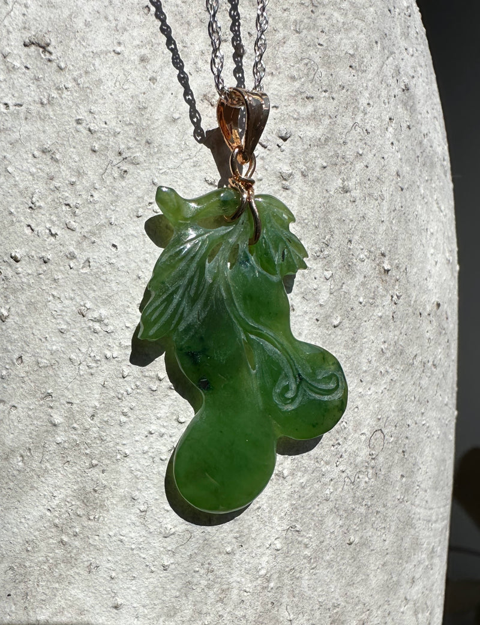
<question>What depth does the camera see the jade pendant located at x=236, y=346 at? Answer in cm. Just the number.</question>
<answer>10.4</answer>
<question>I'd like the real length of the jade pendant located at x=236, y=346, please. Answer in cm. Just the number.</question>
<answer>3.3</answer>
<question>1 cm wide hole, the jade pendant located at x=236, y=346 pass or not</question>
<answer>no</answer>
<question>How far is the gold bail located at x=251, y=119 located from the jade pendant located at x=236, y=346? Answer in cm. Just the number.</question>
<answer>2.4</answer>
